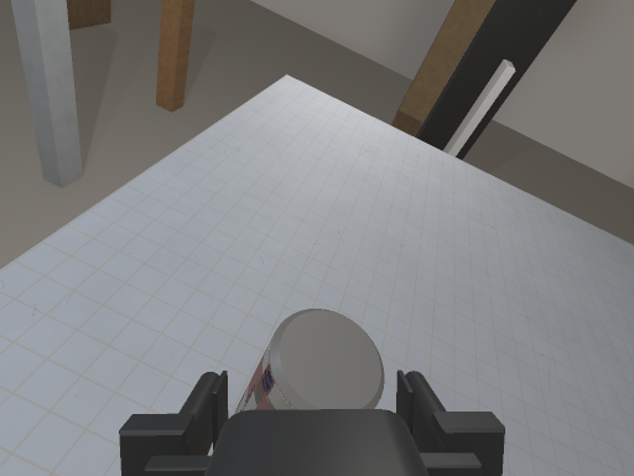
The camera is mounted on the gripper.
### In terms of depth, which comes first from the camera: the can at (316, 366) or point (240, 211)? Reply in plain English.
Pretty sure it's the can at (316, 366).

### Is point (478, 46) or point (415, 238) the nearer one? Reply in plain English.
Point (415, 238) is closer.

### What is the distance between the camera and point (344, 234)? Reply in plain English.
Around 471 millimetres.

### What is the direct line distance between the can at (316, 366) and point (87, 174)? Reply in plain English.
That's roughly 1654 millimetres.

### Please give distance of point (478, 46) from point (353, 329). Reply in plain English.
Around 1743 millimetres, point to point.

### Which has the larger distance to the camera, point (353, 329) or point (495, 104)? Reply in plain English.
Looks like point (495, 104).

### Find the distance between point (87, 174) and the camera. Reply in plain English.
1507 millimetres from the camera.

### How far are point (415, 238) and point (495, 104) from each other? Reply in plain English.
Around 1473 millimetres.

